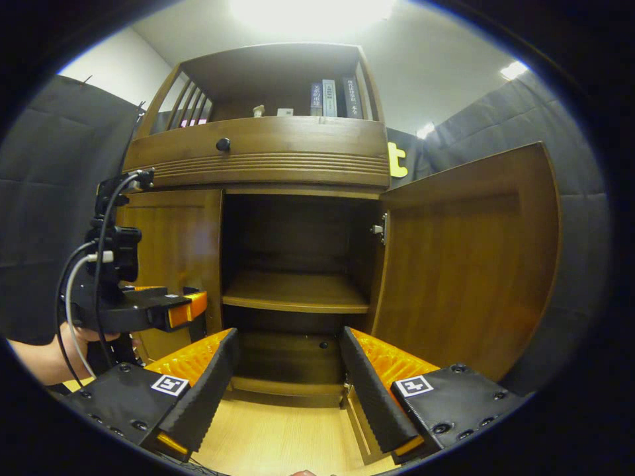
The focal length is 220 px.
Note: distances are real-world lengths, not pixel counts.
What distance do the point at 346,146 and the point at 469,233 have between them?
251mm

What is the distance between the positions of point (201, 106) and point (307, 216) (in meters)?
0.623

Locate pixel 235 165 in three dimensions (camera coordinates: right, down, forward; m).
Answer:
(-0.130, -0.135, 0.307)

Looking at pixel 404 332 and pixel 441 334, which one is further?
pixel 404 332

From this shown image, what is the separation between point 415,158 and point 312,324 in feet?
3.856

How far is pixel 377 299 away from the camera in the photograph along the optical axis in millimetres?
315

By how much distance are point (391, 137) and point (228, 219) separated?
1.200 m

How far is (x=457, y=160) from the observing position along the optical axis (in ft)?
2.635

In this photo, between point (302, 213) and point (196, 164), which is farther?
point (302, 213)

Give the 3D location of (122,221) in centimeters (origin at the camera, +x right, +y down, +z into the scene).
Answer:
(-39.2, -4.2, 29.1)

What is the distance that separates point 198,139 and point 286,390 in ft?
2.185

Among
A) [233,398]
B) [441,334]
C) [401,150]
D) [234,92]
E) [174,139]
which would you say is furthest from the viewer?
[401,150]

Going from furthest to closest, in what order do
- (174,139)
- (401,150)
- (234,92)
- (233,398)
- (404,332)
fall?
(401,150) > (234,92) > (233,398) > (174,139) > (404,332)

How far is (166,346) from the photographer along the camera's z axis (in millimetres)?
318

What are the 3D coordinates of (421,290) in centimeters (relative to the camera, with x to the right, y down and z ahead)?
(11.5, 6.3, 20.5)

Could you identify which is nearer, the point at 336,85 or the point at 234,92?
the point at 336,85

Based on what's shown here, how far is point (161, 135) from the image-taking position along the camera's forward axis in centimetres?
29.8

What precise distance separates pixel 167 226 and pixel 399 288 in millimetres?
385

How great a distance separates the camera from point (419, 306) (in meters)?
0.202

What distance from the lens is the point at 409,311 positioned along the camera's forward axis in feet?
0.729

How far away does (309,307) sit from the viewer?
1.131 feet

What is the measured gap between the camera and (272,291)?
0.416 m

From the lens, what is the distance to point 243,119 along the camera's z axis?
0.310 metres
